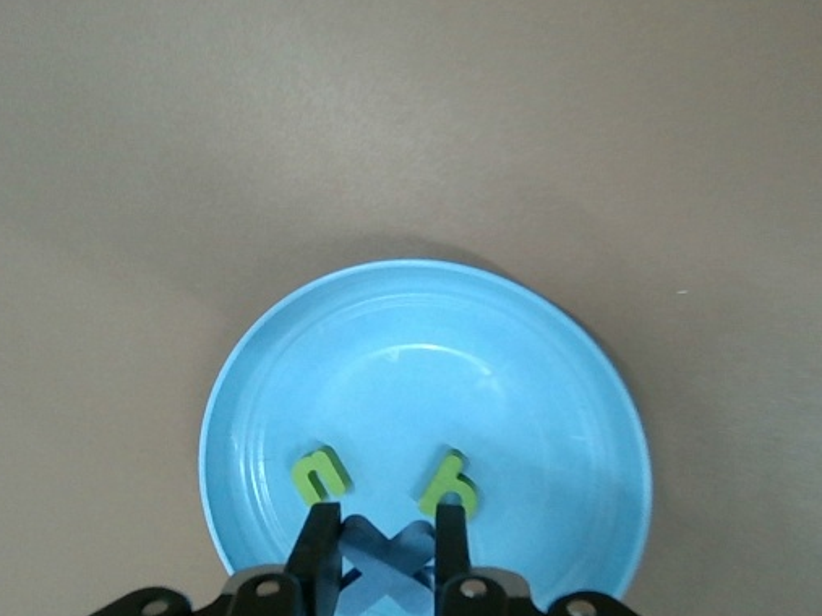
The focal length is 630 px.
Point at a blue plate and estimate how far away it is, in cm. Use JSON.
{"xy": [396, 363], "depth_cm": 28.8}
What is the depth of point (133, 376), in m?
0.315
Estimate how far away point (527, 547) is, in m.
0.292
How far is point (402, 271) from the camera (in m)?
0.264
